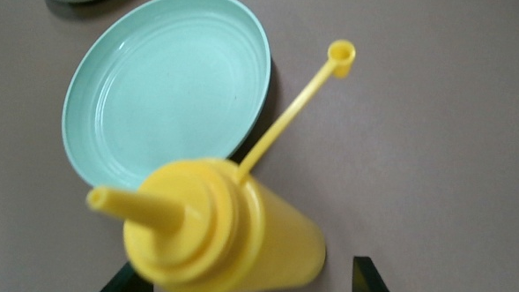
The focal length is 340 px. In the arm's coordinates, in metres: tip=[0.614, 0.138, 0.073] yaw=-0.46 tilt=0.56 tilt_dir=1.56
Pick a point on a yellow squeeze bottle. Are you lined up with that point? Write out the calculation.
Yellow squeeze bottle: at (208, 234)
Going straight down, the gripper lands at: (255, 263)
Gap right in the picture ≈ 0.011 m (measured in the arm's xy plane; from this camera angle, the point appears left of the landing spot)
Gap up in the picture ≈ 0.005 m
Picture right, in the arm's axes = (cos(yaw), sin(yaw)) = (cos(-0.46), sin(-0.46)) = (0.896, -0.444)
Picture up, in the arm's axes = (-sin(yaw), cos(yaw)) = (0.444, 0.896)
Move = gap right · picture right + gap up · picture up = 0.011 · (0.896, -0.444) + 0.005 · (0.444, 0.896) = (0.012, 0.000) m
New position = tip + move = (0.614, 0.138) + (0.012, 0.000) = (0.626, 0.138) m
Length of the move = √(0.012² + 0.000²) = 0.012 m
Lined up (within 0.02 m)? 0.012 < 0.02, so yes
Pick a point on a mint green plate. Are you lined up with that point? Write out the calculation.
Mint green plate: at (168, 88)
Going straight down, the gripper lands at: (255, 263)
Gap right in the picture ≈ -0.110 m
Gap up in the picture ≈ 0.157 m
Picture right, in the arm's axes = (cos(yaw), sin(yaw)) = (cos(-0.46), sin(-0.46)) = (0.896, -0.444)
Picture up, in the arm's axes = (-sin(yaw), cos(yaw)) = (0.444, 0.896)
Move = gap right · picture right + gap up · picture up = -0.110 · (0.896, -0.444) + 0.157 · (0.444, 0.896) = (-0.029, 0.190) m
New position = tip + move = (0.614, 0.138) + (-0.029, 0.190) = (0.585, 0.328) m
Length of the move = √((-0.029)² + 0.190²) = 0.192 m
Lined up (within 0.02 m)? 0.192 ≥ 0.02, so no
